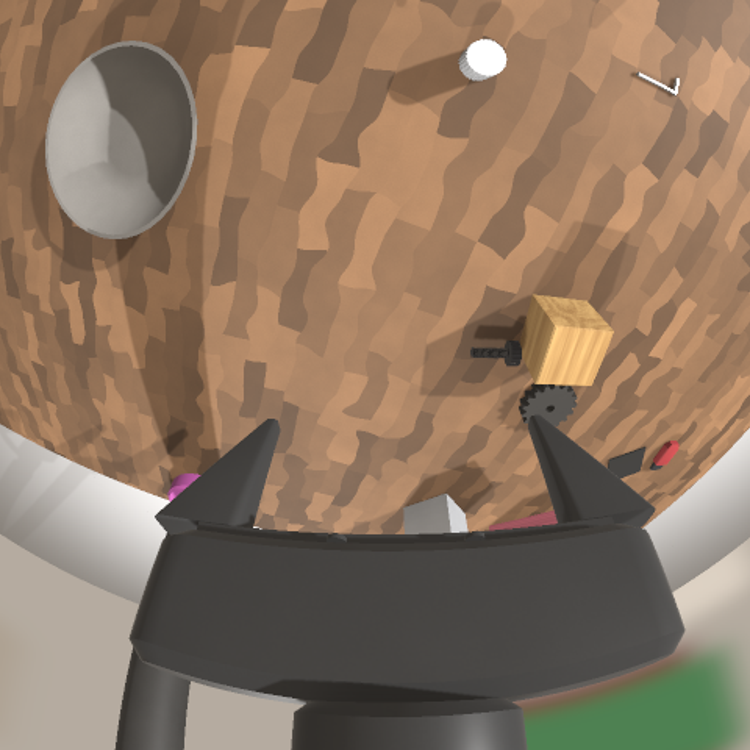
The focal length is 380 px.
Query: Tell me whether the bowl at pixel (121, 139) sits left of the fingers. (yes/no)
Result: Yes
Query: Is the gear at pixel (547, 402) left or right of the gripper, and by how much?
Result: Right: 120 mm
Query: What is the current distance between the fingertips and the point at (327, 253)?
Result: 140 mm
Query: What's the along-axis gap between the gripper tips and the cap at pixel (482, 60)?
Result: 105 mm
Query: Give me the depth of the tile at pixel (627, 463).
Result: 374 mm
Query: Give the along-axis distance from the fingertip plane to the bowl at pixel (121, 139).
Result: 121 mm
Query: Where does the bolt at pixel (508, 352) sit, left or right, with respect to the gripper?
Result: Right
